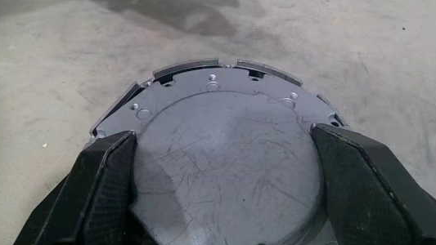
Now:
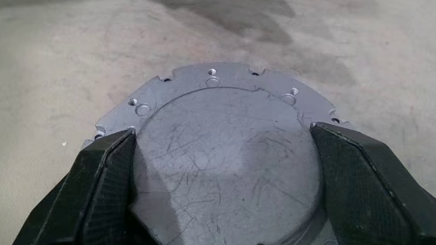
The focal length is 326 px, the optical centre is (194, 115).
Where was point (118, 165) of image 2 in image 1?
on the gripper
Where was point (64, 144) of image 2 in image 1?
[44, 145]
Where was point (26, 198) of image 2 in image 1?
[19, 202]
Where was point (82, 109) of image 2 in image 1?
[55, 110]
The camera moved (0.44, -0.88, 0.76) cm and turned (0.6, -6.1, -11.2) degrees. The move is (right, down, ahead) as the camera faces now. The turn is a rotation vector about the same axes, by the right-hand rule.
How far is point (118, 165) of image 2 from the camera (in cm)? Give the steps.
In image 1: it moves with the camera, so can't triangulate
Estimated depth ~ 8.4 cm
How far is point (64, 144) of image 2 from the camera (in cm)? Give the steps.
In image 1: (44, 145)
Lens distortion: small
With the camera's turn undone = (44, 145) rotated by (-0.6, 6.1, 11.2) degrees = (81, 122)
Shift in y = 122 - 144 = -22 px
Pixels from centre = 122 - 115 = 7 px
Depth = (focal length * move down - pixels from centre * move ahead) / shift = (326 * (-0.88) - 7 * 0.76) / (-22) = (-286.88 - 5.32) / (-22) = -292.2 / (-22) = 13.3 cm
